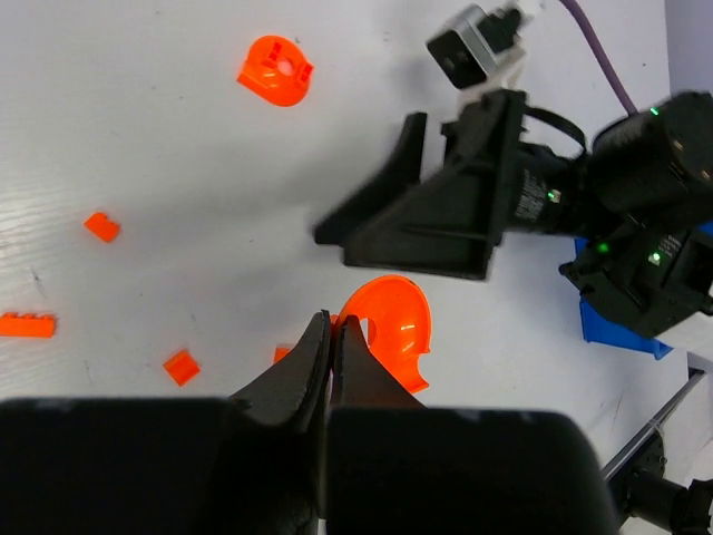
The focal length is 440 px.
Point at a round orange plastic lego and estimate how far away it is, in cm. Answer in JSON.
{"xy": [275, 71], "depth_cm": 29.1}
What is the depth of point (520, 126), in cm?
22.8
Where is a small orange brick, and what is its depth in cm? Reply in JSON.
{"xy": [182, 367], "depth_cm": 27.4}
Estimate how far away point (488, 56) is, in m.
0.27
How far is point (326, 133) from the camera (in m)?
0.33
